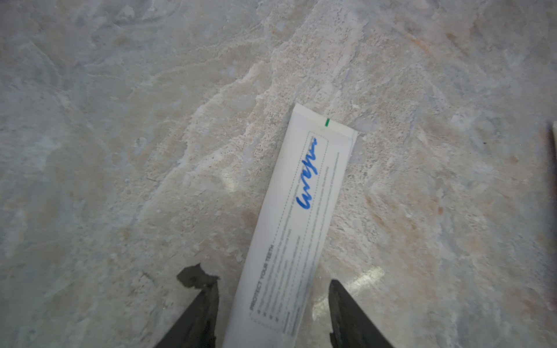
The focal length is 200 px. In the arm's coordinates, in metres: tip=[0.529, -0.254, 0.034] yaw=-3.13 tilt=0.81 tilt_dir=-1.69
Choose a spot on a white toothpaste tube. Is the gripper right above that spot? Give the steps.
White toothpaste tube: pixel (301, 211)
Spot straight below the gripper: (272, 280)
Offset right in the picture ≈ 0.016 m
Offset up in the picture ≈ 0.036 m
Picture right, in the arm's axes = (cos(yaw), sin(yaw)) = (cos(-3.13), sin(-3.13)) = (-1.000, -0.012)
Picture up, in the arm's axes = (-sin(yaw), cos(yaw)) = (0.012, -1.000)
Move = offset right × picture right + offset up × picture up = 0.016 × (-1.000, -0.012) + 0.036 × (0.012, -1.000) = (-0.016, -0.036) m
Target = tip + move = (0.529, -0.254) + (-0.016, -0.036) = (0.513, -0.290) m
Distance to move = √((-0.016)² + (-0.036)²) = 0.039 m
Lined up (within 0.02 m)? 0.039 ≥ 0.02, so no
